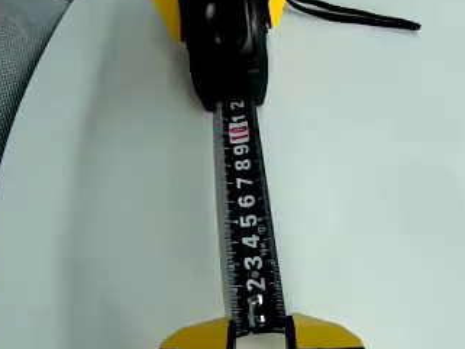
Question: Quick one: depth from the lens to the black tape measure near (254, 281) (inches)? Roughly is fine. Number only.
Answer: 5

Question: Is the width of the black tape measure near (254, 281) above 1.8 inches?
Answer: Nope

